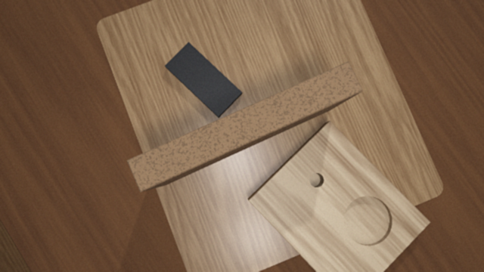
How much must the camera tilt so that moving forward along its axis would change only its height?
approximately 5°
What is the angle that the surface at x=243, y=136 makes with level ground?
approximately 0°
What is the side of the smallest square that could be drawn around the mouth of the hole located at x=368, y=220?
approximately 1.7 in
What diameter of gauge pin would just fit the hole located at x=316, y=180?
approximately 0.5 in
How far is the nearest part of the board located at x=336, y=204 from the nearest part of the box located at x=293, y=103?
approximately 0.3 in
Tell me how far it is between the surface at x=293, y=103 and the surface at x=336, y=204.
approximately 4.6 in
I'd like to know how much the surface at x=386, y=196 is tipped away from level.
approximately 0°
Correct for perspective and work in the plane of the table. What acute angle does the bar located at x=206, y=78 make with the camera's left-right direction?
approximately 44°
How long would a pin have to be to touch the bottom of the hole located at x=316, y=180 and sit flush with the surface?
approximately 0.5 in
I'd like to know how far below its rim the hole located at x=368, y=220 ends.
approximately 0.2 in
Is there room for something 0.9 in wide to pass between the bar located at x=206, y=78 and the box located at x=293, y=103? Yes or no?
no
